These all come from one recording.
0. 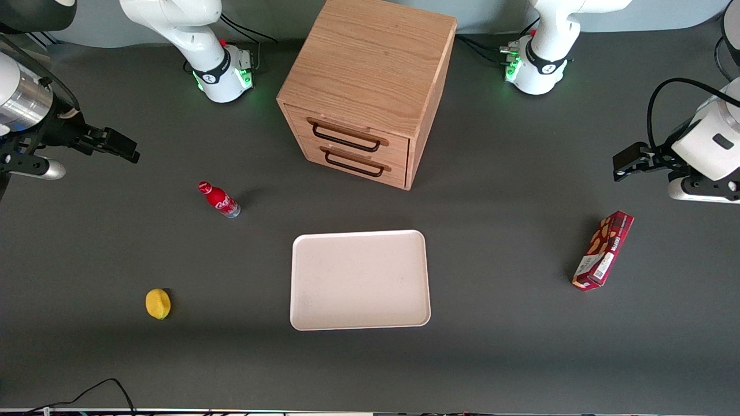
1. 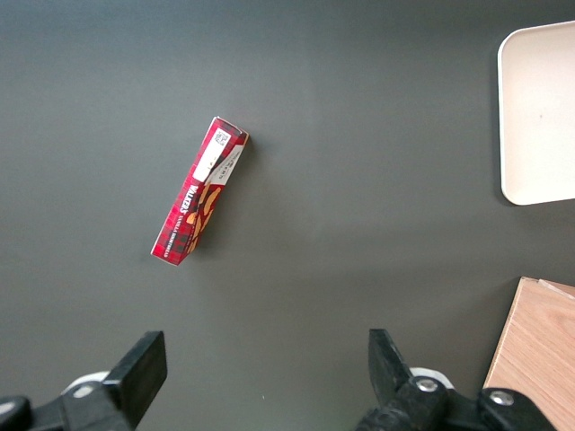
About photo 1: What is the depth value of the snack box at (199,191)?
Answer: 46.5 cm
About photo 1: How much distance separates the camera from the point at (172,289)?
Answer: 59.5 cm
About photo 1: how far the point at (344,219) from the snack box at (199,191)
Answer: 24.2 cm
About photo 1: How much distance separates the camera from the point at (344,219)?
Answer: 57.6 cm
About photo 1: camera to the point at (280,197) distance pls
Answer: 57.1 cm
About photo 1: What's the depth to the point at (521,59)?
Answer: 53.3 cm
